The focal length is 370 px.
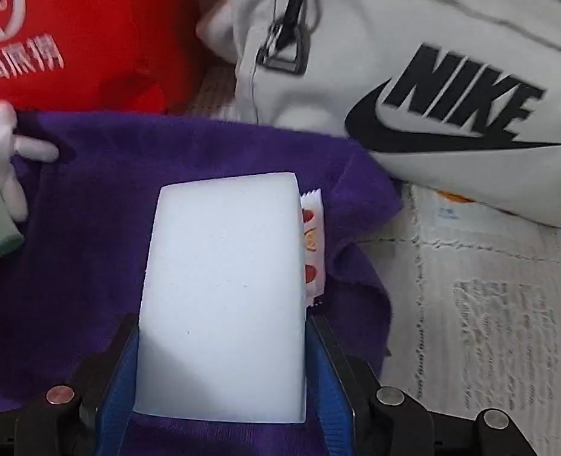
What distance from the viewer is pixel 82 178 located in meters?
0.25

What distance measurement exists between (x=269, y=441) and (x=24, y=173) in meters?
0.27

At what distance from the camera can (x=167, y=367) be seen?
0.10 meters

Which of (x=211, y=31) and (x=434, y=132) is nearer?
(x=434, y=132)

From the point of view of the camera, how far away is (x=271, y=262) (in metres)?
0.11

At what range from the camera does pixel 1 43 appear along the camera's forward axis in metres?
0.20

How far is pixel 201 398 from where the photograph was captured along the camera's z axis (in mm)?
94

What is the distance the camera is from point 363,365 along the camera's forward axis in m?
0.09

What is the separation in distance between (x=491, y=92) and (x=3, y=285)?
1.091 ft

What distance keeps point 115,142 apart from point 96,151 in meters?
0.02

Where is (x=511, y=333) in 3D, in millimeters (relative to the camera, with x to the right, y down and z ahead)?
(143, 62, 189)

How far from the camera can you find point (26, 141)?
23.4 cm

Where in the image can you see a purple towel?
(151, 189)

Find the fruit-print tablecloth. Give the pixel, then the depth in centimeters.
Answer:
(520, 301), 20.0 centimeters

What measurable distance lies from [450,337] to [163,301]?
0.16 m

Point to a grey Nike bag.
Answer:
(460, 58)

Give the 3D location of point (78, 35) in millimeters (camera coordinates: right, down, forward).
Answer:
(-131, -132, 199)

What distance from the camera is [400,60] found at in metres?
0.18

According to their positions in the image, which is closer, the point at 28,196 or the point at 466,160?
the point at 466,160

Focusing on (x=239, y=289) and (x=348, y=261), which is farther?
(x=348, y=261)

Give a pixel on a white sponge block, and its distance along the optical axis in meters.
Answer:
(227,294), 0.105 meters
